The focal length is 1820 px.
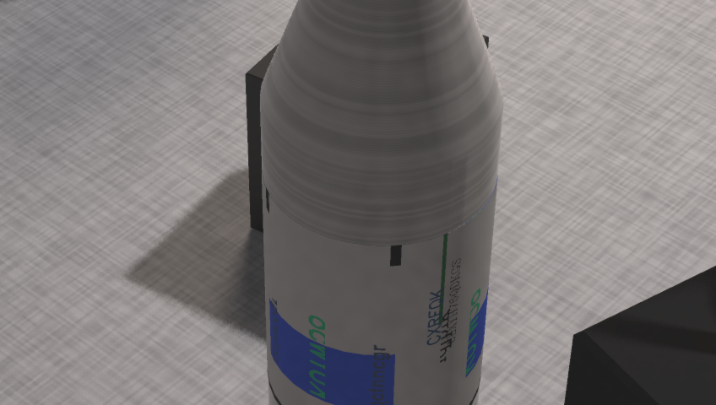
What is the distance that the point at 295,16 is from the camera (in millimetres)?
430

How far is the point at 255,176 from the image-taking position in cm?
59.7

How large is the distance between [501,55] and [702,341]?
0.216 meters

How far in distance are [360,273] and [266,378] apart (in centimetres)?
12.5

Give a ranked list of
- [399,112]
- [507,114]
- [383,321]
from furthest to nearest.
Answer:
[507,114] > [383,321] > [399,112]

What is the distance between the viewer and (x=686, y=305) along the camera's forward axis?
50.9cm

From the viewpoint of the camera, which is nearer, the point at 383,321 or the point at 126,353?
the point at 383,321

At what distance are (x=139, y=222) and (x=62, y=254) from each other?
0.029 metres

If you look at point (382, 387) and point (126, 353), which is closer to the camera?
point (382, 387)

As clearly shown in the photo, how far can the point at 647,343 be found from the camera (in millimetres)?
498

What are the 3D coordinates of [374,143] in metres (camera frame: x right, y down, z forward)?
(0.004, -0.014, 0.422)

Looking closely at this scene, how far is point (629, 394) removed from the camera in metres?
0.489

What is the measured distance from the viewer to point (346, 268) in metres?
0.447

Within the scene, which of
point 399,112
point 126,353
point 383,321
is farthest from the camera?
point 126,353

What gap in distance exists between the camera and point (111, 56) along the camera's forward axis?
68.6 centimetres

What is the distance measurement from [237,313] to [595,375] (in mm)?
134

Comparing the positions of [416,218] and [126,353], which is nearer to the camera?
[416,218]

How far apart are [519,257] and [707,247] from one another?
0.210 ft

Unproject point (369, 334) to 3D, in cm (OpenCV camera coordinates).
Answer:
(0.3, 3.4, 46.1)

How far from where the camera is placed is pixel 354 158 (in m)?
0.424

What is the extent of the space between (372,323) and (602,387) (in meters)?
0.079

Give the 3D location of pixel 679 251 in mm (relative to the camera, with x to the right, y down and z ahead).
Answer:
(108, 16, 609)

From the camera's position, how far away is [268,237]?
465 millimetres
